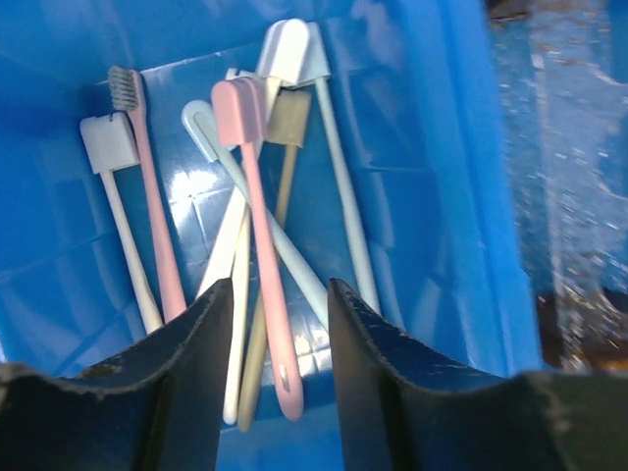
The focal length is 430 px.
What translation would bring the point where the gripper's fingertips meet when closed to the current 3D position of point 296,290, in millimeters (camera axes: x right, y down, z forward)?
(3, 11, 81)

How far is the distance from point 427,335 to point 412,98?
0.092 metres

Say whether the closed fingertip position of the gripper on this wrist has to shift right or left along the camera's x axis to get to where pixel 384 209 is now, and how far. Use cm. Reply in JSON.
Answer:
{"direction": "right", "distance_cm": 4.2}

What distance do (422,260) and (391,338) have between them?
0.218 feet

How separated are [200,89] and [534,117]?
0.152 metres

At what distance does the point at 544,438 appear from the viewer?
33 mm

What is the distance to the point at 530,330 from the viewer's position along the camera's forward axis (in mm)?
133

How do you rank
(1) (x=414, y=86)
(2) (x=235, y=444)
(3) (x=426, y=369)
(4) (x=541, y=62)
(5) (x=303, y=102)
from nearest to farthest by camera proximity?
(3) (x=426, y=369)
(1) (x=414, y=86)
(4) (x=541, y=62)
(5) (x=303, y=102)
(2) (x=235, y=444)

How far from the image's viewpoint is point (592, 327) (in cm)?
18.3

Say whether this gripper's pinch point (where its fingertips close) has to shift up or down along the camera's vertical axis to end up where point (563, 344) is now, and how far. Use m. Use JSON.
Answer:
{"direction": "down", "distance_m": 0.028}

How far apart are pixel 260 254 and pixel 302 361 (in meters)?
0.072

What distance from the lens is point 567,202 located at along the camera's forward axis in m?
0.176

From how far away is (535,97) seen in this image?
17.1 centimetres

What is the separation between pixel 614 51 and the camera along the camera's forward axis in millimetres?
169

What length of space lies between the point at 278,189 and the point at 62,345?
122 mm

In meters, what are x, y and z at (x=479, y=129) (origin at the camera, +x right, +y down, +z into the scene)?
(0.046, -0.030, 0.122)

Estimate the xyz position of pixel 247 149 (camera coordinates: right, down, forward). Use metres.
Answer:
(-0.029, -0.038, 0.185)

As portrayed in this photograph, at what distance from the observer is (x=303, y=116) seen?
0.675ft

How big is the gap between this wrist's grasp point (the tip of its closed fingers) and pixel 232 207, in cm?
7.1

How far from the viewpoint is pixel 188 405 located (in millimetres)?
73

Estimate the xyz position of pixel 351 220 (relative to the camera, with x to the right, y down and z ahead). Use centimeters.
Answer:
(1.9, -0.8, 22.1)

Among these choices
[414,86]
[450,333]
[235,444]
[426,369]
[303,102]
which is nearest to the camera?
[426,369]

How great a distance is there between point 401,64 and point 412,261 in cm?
7.4

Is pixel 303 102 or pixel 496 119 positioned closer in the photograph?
pixel 496 119

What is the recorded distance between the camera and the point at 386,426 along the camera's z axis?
0.210 feet

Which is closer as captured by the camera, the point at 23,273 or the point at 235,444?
the point at 23,273

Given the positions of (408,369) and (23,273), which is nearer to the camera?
(408,369)
